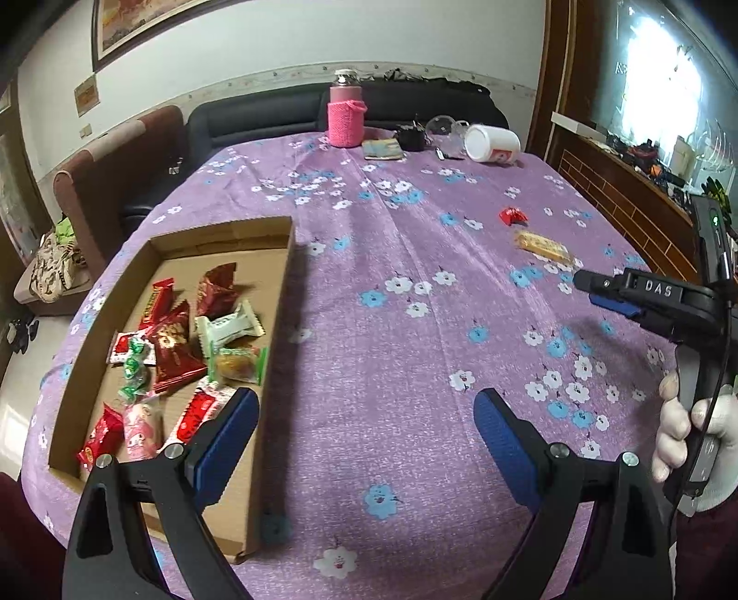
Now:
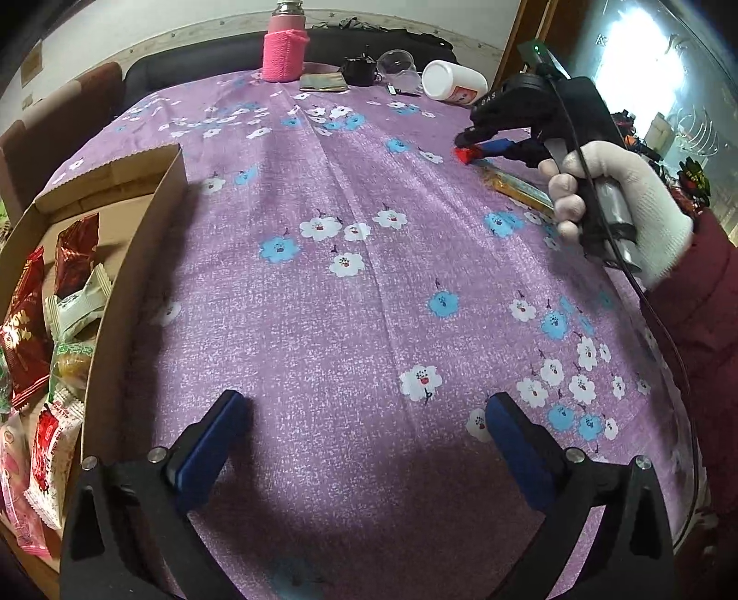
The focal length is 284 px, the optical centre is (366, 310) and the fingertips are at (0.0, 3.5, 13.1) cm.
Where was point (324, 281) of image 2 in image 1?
[403, 320]
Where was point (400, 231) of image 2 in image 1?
[451, 286]
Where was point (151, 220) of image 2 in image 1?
[284, 274]
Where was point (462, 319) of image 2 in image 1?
[490, 344]
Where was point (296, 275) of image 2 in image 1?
[386, 316]
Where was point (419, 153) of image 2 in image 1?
[464, 223]
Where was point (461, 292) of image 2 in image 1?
[490, 326]
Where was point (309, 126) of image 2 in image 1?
[380, 200]
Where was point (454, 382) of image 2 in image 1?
[482, 381]
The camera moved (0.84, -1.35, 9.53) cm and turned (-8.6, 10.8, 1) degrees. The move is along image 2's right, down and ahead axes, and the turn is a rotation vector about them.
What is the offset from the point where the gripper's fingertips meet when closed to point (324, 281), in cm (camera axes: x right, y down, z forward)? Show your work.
In image 1: (403, 320)
Lens distortion: small
Without the rotation = (403, 320) rotated by (8.6, -10.8, -1) degrees = (349, 277)
Disparity in x = 349 − 324 = 25 px
Pixels from centre = 349 − 366 = -17 px
Depth = (focal length × move right − pixels from centre × move ahead) ÷ disparity = (284 × 0.84 − (-17) × 9.53) ÷ 25 = (238.56 − (-162.01)) ÷ 25 = 400.57 ÷ 25 = 16.0 cm
Right of the camera = (x − centre x) × depth ÷ focal length = (324 − 366) × 16.0 ÷ 284 = -2.4 cm
Down from the camera = (y − centre y) × depth ÷ focal length = (281 − 310) × 16.0 ÷ 284 = -1.6 cm
Offset = (right, down, depth) − fingertips = (-2.4, -1.6, 16.0) − (0.0, 3.5, 13.1) = (-2.4, -5.1, 2.9) cm
Would closing now pinch that exact spot? no
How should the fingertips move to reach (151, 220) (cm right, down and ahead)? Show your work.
In image 1: (284, 274)
Lens distortion: too large to triangulate
Depth ≈ 12.5 cm
Right of the camera ≈ -12.7 cm
Down from the camera ≈ -5.3 cm
Offset = (right, down, depth) − fingertips = (-12.7, -5.3, 12.5) − (0.0, 3.5, 13.1) = (-12.7, -8.8, -0.6) cm
Would closing now pinch that exact spot? no
